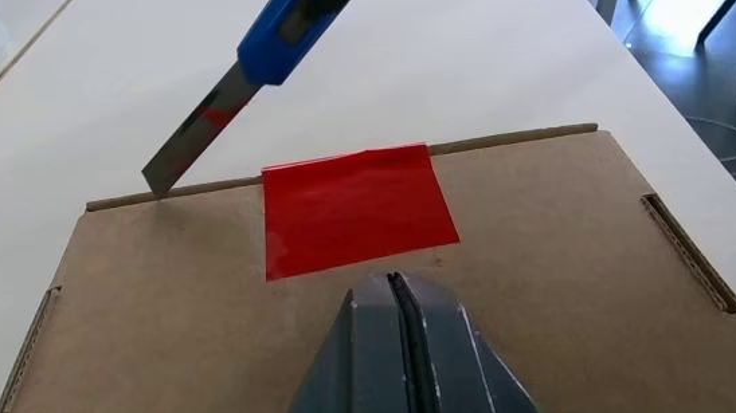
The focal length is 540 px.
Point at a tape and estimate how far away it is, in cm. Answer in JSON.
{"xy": [353, 209], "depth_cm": 12.9}
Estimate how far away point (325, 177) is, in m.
0.138
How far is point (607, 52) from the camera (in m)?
0.293
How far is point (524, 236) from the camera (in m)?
0.118
